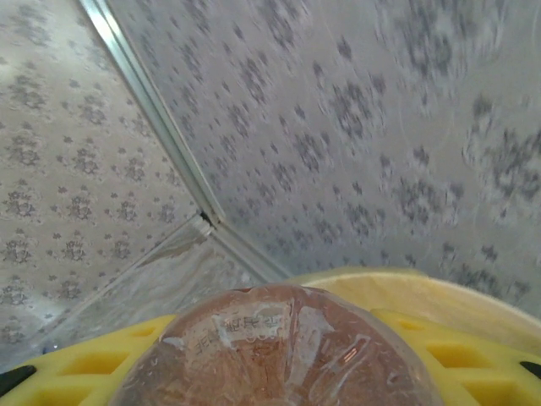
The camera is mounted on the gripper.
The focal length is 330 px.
What distance separates the point at <495, 121> from the point at <231, 278> (inches)? No need to be exact.
Answer:
20
Estimate depth: the point at <307, 133>. Measure in inches. No need to be exact.
Answer:
12
Need the closer of the point at <27, 41> and the point at <163, 133> to the camera.
Answer:
point at <27, 41>
Identify whichever of the point at <274, 55> and the point at <117, 43> lies farther from the camera.
Answer:
point at <117, 43>
ok so the point at <231, 278> and the point at <495, 121>, which one is further away from the camera in this shot
Answer:
point at <231, 278>
How far is the point at <163, 133> away from the point at <307, 133> (inches)? No need to be exact.
Answer:
15
